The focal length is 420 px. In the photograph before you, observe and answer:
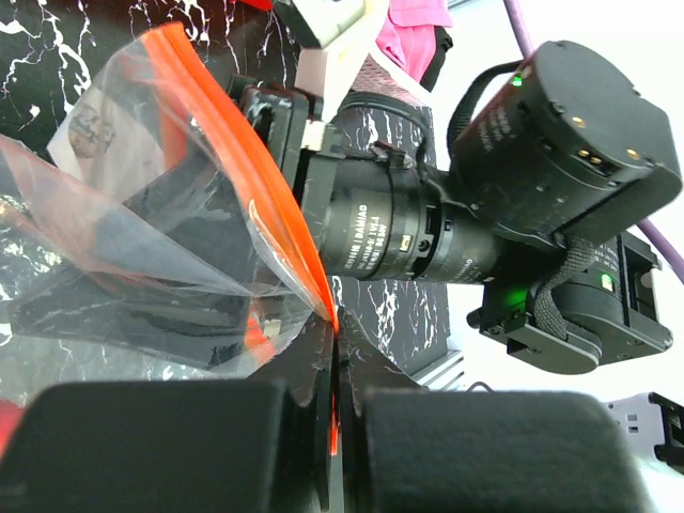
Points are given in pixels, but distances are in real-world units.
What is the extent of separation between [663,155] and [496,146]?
54 mm

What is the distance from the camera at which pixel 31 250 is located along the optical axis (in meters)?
0.223

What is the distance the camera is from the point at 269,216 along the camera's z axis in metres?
0.126

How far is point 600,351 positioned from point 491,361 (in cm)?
70.0

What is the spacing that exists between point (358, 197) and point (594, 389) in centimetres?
75.7

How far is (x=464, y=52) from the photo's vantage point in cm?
84.2

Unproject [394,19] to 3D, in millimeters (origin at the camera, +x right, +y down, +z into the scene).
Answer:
(61, -284, 488)

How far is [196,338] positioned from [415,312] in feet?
1.836

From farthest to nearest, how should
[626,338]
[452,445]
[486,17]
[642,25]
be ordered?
[486,17] > [642,25] > [626,338] > [452,445]

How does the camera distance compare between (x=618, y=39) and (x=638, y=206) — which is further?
(x=618, y=39)

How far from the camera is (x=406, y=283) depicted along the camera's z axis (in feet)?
2.249

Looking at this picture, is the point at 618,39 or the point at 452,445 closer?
the point at 452,445

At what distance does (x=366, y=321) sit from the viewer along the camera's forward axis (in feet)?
1.830

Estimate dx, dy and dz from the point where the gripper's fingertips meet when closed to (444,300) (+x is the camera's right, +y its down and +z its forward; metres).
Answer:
(0.197, 0.059, 0.661)

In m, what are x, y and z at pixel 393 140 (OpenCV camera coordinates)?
(0.081, -0.193, 0.669)

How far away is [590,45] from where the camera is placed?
0.724 m

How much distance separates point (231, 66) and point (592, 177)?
13.62 inches

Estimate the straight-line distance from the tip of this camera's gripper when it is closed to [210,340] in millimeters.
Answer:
51

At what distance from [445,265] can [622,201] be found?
0.071 metres

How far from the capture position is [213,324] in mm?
157

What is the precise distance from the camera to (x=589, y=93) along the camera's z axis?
0.453ft

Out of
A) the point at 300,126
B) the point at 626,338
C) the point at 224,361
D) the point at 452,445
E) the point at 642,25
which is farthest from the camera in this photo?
the point at 642,25

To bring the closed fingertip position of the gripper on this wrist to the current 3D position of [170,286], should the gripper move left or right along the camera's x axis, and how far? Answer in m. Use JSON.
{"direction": "left", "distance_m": 0.064}

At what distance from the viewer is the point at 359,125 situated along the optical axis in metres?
0.578

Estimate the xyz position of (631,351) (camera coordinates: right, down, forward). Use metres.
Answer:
(0.139, 0.044, 0.199)

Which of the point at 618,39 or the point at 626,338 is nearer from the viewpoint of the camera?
the point at 626,338

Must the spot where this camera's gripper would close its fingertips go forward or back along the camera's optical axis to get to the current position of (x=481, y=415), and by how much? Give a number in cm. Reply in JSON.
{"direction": "back", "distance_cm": 11.6}
